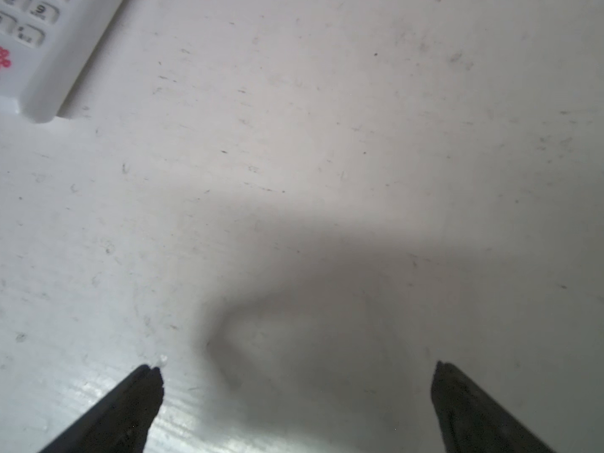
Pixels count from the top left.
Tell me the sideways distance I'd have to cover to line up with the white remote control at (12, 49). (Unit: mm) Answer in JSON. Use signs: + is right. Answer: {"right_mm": -113}
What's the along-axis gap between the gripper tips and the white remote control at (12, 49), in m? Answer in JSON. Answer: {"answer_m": 0.071}
